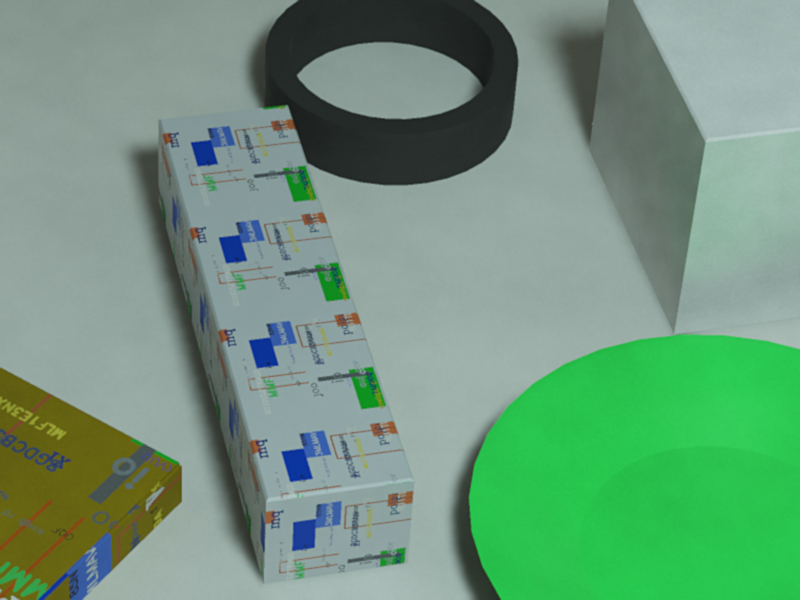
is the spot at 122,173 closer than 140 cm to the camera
yes
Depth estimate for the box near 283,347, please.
about 88.7 cm
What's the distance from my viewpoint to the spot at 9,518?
about 85.5 cm
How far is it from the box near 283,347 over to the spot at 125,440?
about 5.8 cm
